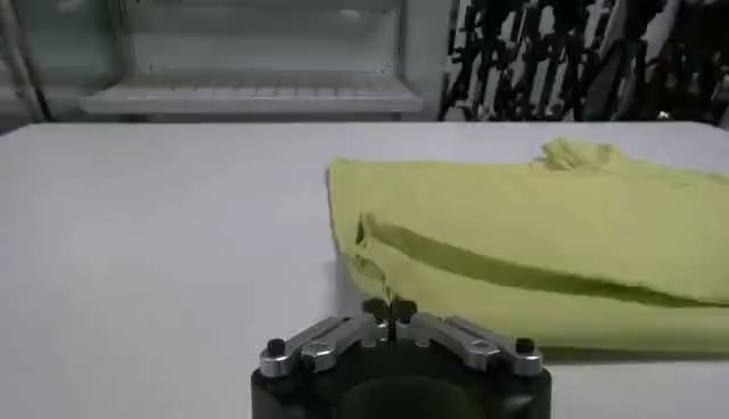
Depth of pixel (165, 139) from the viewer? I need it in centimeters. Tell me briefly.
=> The camera is separated from pixel (165, 139) by 52.4 centimeters.
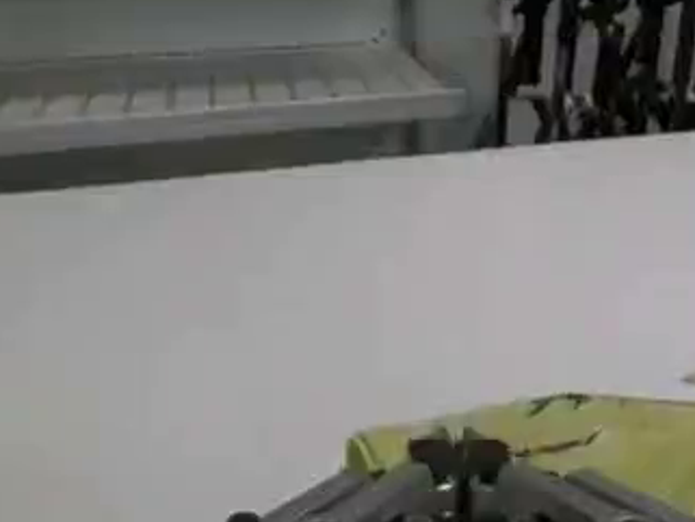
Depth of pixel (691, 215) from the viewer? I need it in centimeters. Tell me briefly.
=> The camera is separated from pixel (691, 215) by 47.7 centimeters.
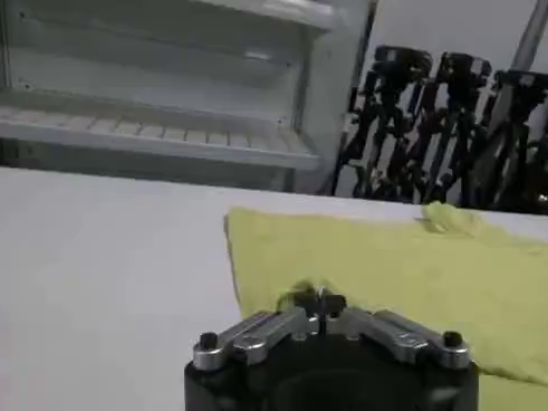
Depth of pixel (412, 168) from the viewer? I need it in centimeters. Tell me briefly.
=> The camera is separated from pixel (412, 168) by 120.7 centimeters.
